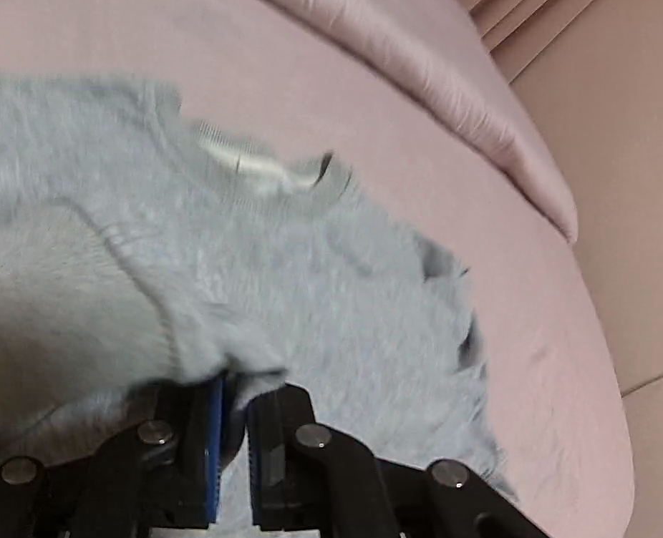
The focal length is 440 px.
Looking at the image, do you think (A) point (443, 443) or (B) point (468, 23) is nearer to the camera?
(A) point (443, 443)

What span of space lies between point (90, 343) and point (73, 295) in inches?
0.56

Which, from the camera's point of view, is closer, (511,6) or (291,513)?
(291,513)

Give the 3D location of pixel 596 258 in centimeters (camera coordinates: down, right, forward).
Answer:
(-1.5, 74.4, 107.7)

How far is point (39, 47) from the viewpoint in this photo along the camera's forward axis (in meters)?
0.182

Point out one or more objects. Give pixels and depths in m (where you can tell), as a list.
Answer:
- bed [25, 6]: 0.184 m
- grey sweater [124, 228]

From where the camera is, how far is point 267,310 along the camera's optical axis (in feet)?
0.667

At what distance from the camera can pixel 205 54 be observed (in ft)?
0.926

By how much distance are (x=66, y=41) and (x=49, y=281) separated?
180mm

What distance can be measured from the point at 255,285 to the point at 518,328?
0.323 metres

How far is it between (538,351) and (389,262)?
0.870 ft

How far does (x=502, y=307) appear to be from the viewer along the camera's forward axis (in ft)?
1.366

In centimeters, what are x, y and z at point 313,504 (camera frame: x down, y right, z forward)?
(4.2, -0.1, 7.2)

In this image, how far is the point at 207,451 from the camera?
2.98 inches

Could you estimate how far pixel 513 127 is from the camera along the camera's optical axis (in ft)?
2.153

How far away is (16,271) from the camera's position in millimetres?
102

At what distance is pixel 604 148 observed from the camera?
1.101 m

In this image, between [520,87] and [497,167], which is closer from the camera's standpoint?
[497,167]
